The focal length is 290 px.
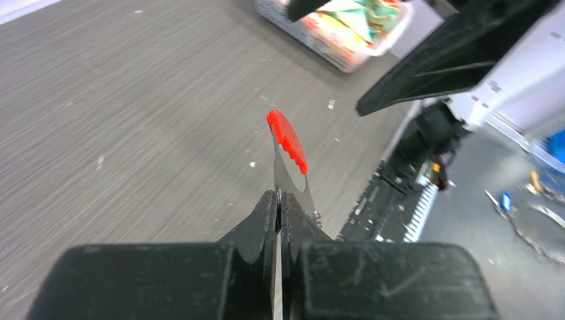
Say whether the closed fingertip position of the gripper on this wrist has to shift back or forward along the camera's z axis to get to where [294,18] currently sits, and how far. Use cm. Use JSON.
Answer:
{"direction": "forward", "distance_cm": 6.6}

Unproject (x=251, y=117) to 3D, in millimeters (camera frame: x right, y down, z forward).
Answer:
(-59, -85, 555)

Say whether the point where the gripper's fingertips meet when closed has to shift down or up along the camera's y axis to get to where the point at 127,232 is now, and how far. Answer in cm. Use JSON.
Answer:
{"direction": "down", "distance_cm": 8.4}

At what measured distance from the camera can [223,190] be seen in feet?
1.562

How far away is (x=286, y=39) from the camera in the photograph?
680 millimetres

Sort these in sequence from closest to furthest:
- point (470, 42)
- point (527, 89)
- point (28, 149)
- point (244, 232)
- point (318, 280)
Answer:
point (318, 280)
point (244, 232)
point (470, 42)
point (527, 89)
point (28, 149)

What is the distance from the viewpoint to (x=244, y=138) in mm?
530

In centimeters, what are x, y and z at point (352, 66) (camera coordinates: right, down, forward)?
(15.7, -21.4, 64.4)

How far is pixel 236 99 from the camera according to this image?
56.5 centimetres

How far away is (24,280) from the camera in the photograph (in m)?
0.358

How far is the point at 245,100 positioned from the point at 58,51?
34.7cm

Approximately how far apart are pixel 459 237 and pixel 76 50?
80.2cm

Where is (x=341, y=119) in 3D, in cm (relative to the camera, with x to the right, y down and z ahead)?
(12.5, -9.1, 61.1)

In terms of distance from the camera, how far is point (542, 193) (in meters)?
0.661

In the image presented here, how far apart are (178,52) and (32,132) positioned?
0.286 m

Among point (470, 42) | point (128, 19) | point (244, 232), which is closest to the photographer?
point (244, 232)

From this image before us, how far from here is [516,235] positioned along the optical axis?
585 millimetres

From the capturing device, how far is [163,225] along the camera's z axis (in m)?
0.428

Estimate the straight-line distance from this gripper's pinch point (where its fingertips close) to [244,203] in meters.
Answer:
0.334

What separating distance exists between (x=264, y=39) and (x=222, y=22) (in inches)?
3.98

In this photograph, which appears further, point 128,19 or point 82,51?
point 128,19

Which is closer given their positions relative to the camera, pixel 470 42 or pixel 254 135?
pixel 470 42

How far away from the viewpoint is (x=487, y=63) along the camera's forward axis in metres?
0.163

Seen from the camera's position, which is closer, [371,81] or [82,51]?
[82,51]

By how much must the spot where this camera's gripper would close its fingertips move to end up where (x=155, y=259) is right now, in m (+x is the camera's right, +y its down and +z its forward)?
(-0.012, -0.006, -0.116)

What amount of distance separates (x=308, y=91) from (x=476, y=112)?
1.025ft

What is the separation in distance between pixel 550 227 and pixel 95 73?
3.182 ft
